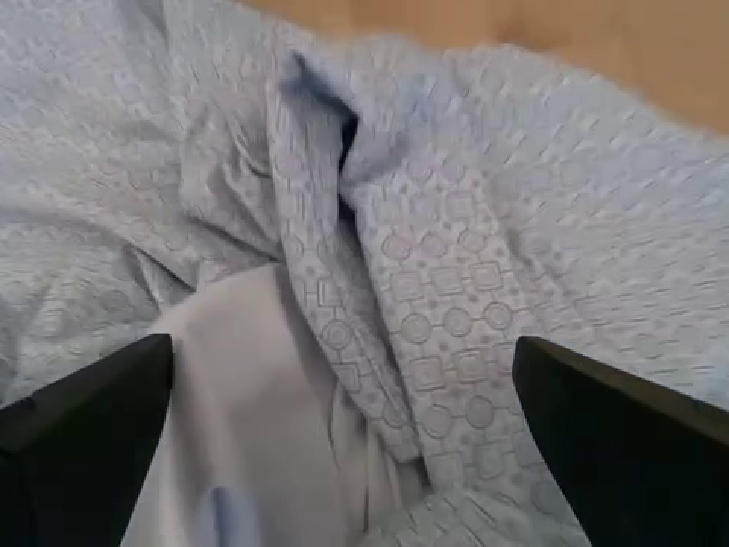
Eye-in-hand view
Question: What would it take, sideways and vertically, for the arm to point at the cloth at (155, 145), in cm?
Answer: 6.2 centimetres left and 3.8 centimetres up, roughly.

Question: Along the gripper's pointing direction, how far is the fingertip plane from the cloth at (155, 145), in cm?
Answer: 8.1 centimetres from the fingertips.

